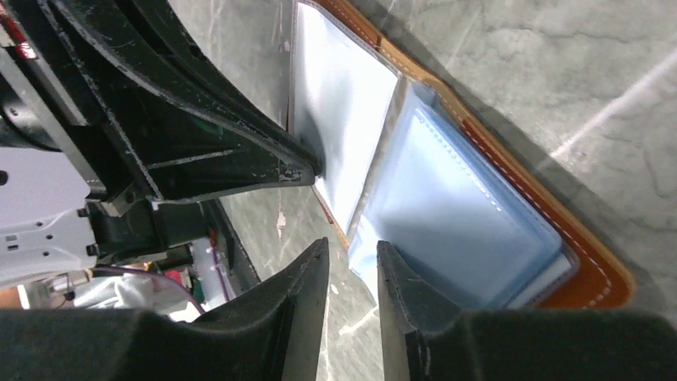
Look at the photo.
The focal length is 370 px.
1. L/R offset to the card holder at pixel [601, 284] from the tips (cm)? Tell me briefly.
From here, 5.9 centimeters right.
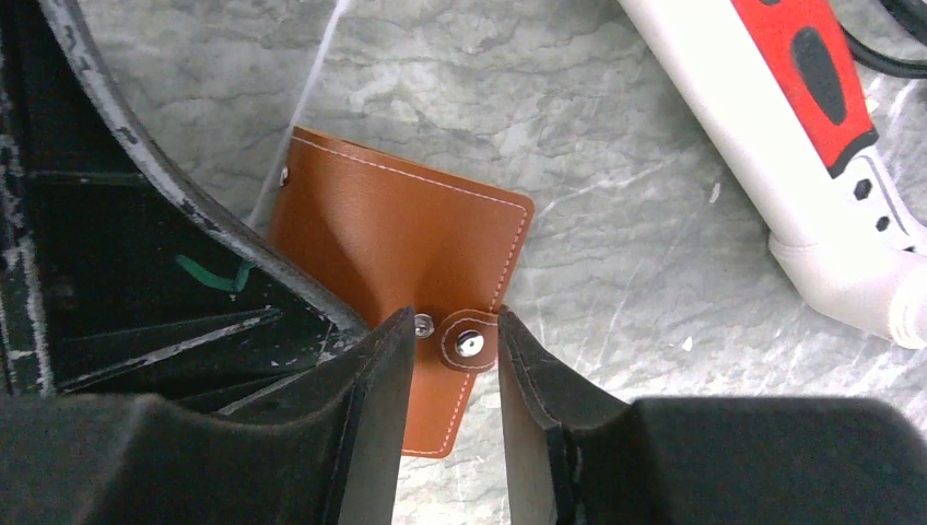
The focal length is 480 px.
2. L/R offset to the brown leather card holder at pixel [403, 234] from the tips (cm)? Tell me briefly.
From here, 1.6 centimeters left.
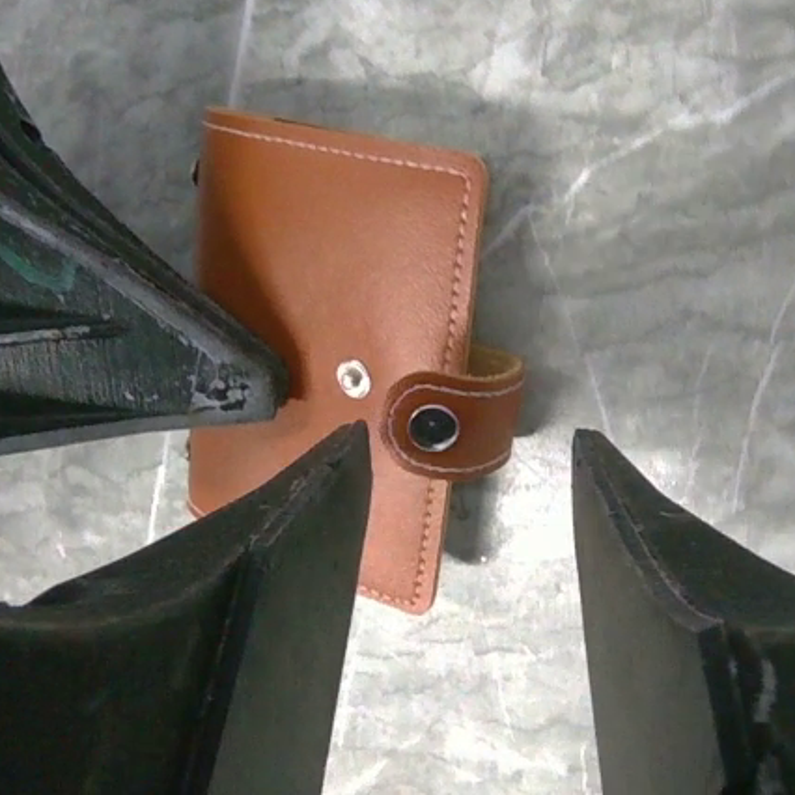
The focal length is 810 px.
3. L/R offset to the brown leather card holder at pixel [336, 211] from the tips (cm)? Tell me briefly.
From here, 2.9 centimeters left.
